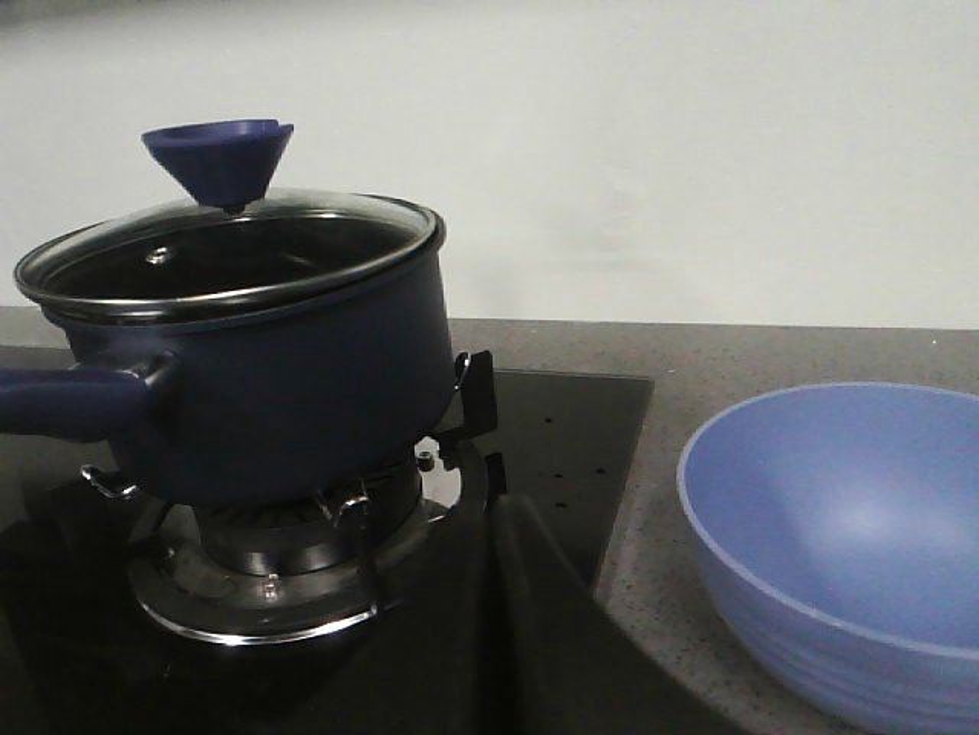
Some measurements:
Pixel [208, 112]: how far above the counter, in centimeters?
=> Relative to the counter, the height of pixel [208, 112] is 18.0 cm.
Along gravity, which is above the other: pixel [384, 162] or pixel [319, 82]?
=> The one that's higher is pixel [319, 82].
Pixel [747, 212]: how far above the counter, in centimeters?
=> Relative to the counter, the height of pixel [747, 212] is 8.4 cm.
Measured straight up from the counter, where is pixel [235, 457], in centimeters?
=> Relative to the counter, the height of pixel [235, 457] is 9.1 cm.
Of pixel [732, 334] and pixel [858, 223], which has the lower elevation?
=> The one that's lower is pixel [732, 334].
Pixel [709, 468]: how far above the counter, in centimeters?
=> Measured up from the counter, pixel [709, 468] is at 5.7 cm.
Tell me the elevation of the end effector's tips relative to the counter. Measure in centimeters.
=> The fingertips are 15.8 cm off the counter.
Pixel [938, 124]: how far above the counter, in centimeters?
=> Pixel [938, 124] is 13.7 cm above the counter.
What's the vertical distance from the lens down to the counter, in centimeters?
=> The lens's height over the counter is 23.5 cm.
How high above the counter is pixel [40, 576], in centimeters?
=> Pixel [40, 576] is 0.0 cm above the counter.
